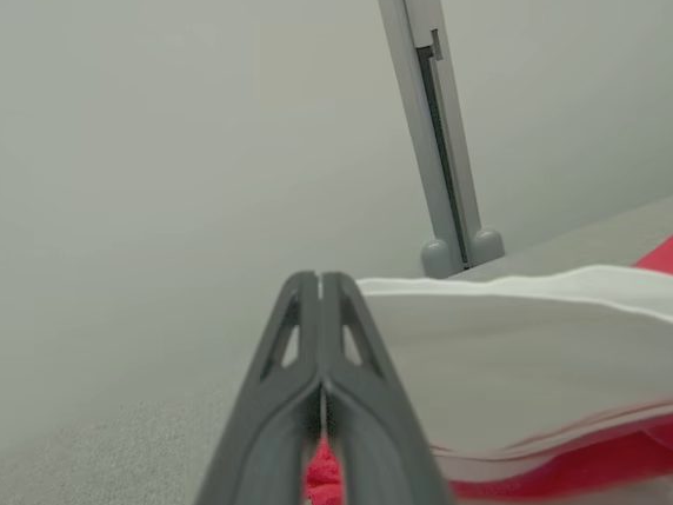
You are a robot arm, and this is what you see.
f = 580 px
Prompt: The spot at <262, 247> and the spot at <104, 114>: which one is nearer to the camera? Tell me briefly.
Response: The spot at <104, 114>, I think.

Prompt: Estimate, in the real 3D scene, the distance from the spot at <104, 114> to the spot at <262, 247>. Answer in mm. Tell me briefly.
Response: Best guess: 235 mm.

Prompt: Is it the spot at <657, 159> or the spot at <99, 497> that's closer to the camera? Tell me briefly.
Response: Should be the spot at <99, 497>.

